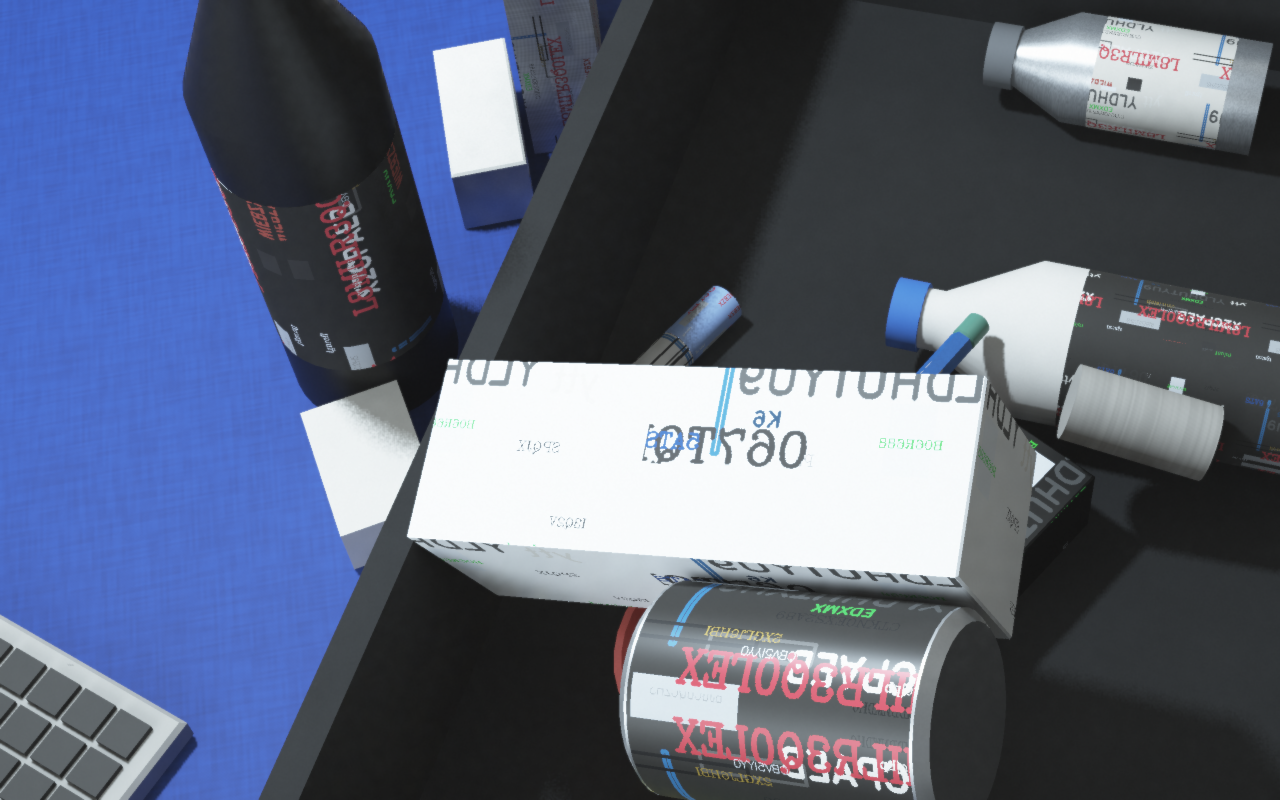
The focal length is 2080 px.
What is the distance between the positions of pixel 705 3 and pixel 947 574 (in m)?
0.404

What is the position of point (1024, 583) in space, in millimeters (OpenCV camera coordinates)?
(155, 74, 840)

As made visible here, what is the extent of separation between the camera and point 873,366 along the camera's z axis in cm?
91.7

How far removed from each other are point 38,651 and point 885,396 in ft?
1.273

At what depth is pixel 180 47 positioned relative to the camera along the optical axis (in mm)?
1074

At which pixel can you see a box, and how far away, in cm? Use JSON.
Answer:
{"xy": [726, 483], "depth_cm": 70.0}

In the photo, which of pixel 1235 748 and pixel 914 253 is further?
pixel 914 253

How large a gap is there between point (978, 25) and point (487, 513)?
429 millimetres

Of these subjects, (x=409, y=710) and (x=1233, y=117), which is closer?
(x=409, y=710)

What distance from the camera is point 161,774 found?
0.838 meters

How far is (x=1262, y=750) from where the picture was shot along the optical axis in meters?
0.799

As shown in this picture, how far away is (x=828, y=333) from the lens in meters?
0.929

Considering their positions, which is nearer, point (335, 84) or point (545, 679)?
point (335, 84)

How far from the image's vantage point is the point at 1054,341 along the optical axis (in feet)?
2.758

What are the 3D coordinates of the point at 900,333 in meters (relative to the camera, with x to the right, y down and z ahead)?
(0.110, -0.028, 0.878)

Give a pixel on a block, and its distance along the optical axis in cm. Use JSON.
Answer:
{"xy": [483, 133], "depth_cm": 96.7}

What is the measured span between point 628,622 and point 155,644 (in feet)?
0.717

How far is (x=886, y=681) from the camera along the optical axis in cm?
64.1

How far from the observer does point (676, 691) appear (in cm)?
67.4
